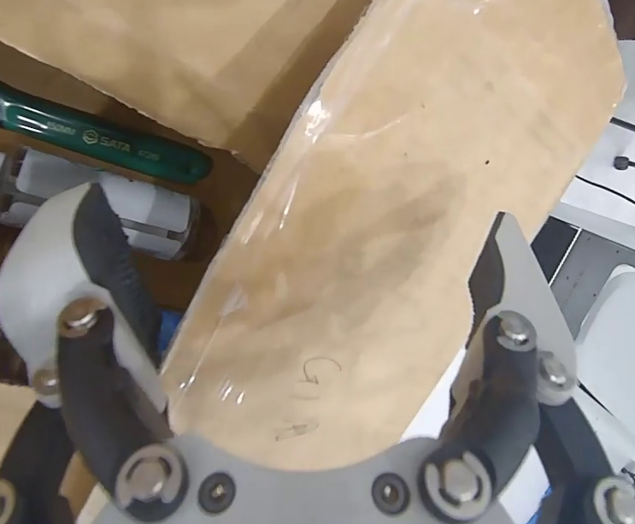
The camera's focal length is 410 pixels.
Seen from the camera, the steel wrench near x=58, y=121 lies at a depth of 0.197 m.
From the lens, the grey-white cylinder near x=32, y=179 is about 0.187 m away.
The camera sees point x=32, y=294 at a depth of 0.084 m.
